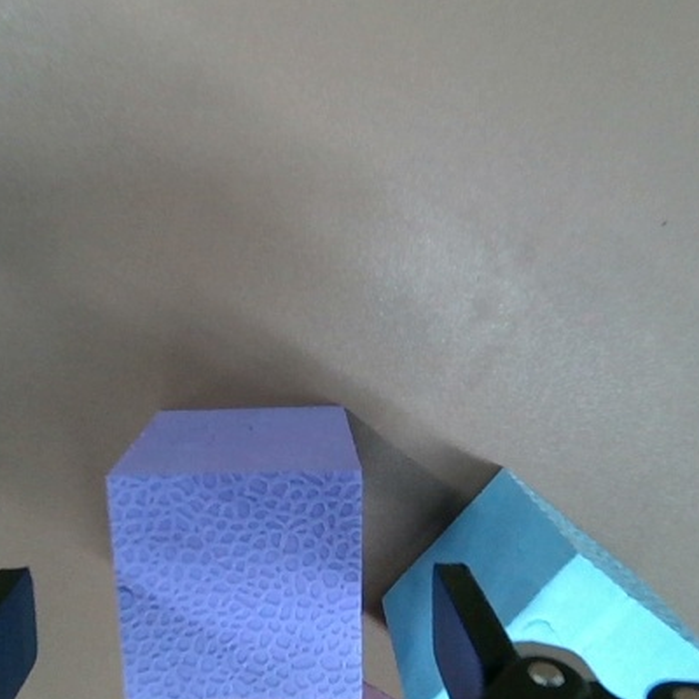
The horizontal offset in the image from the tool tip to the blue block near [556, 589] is 7.9 cm right.
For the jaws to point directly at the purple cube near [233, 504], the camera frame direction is up.
